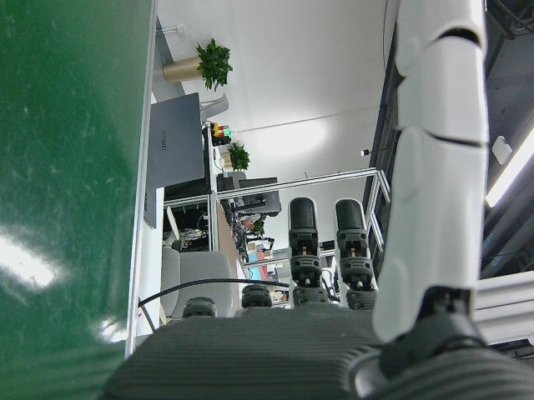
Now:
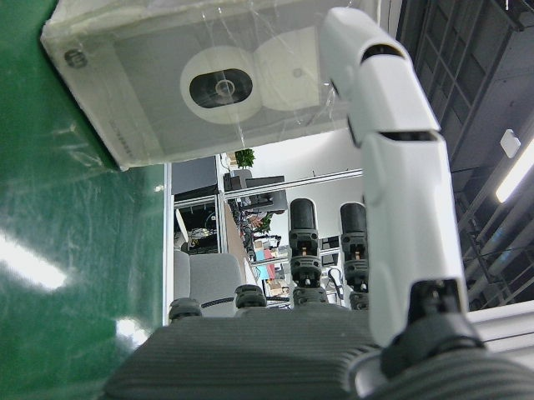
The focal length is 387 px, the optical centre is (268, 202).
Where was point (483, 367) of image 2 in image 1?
on the gripper
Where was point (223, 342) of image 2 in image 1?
on the gripper
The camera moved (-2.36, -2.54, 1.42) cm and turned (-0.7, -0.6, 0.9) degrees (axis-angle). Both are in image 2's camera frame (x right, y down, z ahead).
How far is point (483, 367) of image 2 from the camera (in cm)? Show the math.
Same point in image 1: it moves with the camera, so can't triangulate
Depth by eye ≈ 11.2 cm
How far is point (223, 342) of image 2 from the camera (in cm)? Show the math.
Same point in image 1: it moves with the camera, so can't triangulate
Depth by eye ≈ 12.1 cm
